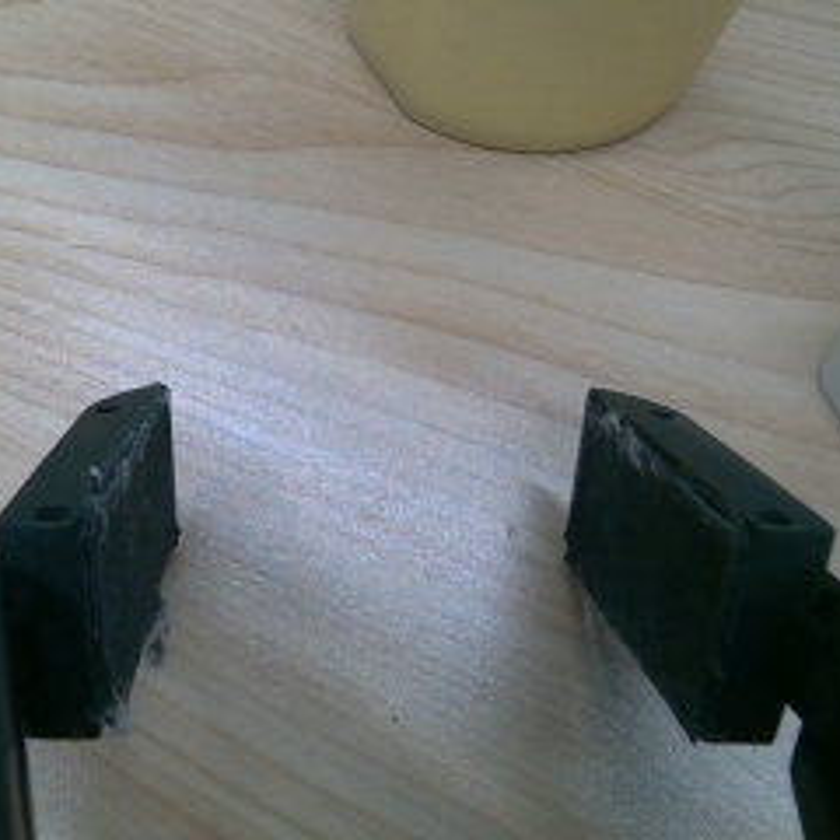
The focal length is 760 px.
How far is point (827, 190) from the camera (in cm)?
14.1
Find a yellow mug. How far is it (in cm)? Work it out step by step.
Location: (523, 75)
Edge pixels: (379, 75), (691, 75)
Apparent size = 691 − 379 = 312 px
True size ≈ 5.7 cm
Depth = focal length × true size ÷ apparent size = 760 × 5.7 ÷ 312 = 13.9 cm
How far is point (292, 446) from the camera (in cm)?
11.5
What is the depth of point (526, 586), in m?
0.104
